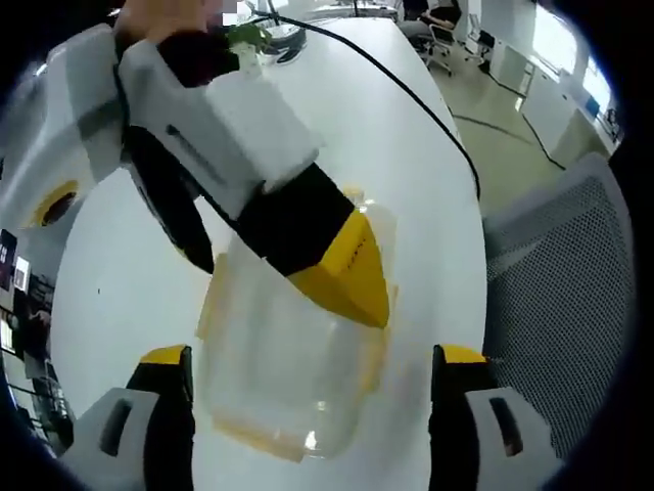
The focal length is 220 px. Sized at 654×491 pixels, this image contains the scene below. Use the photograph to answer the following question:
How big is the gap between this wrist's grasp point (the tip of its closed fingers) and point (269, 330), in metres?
0.085

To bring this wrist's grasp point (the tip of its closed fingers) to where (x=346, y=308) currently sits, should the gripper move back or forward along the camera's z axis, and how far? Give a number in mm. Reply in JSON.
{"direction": "back", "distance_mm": 45}

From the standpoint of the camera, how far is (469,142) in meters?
1.184

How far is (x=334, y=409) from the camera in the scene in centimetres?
15.3

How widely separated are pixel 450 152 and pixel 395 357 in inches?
10.26

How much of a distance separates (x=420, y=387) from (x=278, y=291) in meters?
0.163

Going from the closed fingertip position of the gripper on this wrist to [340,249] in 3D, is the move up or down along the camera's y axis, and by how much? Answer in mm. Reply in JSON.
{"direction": "up", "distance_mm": 50}

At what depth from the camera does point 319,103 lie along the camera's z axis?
0.311 meters

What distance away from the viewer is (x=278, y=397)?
0.536 ft

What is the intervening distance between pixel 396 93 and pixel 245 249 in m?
0.365

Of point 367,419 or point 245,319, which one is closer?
point 367,419

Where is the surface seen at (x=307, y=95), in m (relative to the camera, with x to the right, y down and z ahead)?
(-0.025, -0.282, 0.330)

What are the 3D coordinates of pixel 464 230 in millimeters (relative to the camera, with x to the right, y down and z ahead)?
(154, -18, 195)

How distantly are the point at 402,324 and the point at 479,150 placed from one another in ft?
5.443

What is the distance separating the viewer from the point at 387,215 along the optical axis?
0.215m

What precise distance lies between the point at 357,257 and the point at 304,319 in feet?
0.449

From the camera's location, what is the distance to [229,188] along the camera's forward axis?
5.7 cm

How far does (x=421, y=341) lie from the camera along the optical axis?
16.4 centimetres

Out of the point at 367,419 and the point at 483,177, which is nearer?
the point at 367,419

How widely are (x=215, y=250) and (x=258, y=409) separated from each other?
0.181 m

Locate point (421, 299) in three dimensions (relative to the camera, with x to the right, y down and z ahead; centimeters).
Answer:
(9.2, 4.7, 17.9)

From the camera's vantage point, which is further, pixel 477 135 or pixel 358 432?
pixel 477 135

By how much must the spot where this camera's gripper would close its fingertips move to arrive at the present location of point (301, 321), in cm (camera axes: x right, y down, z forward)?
(-1.5, 1.7, 6.4)

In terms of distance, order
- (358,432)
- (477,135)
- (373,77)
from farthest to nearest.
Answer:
(477,135)
(373,77)
(358,432)

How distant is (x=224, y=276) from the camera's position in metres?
0.218

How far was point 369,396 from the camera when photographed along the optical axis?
0.503 feet

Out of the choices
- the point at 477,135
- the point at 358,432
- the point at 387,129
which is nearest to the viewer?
the point at 358,432
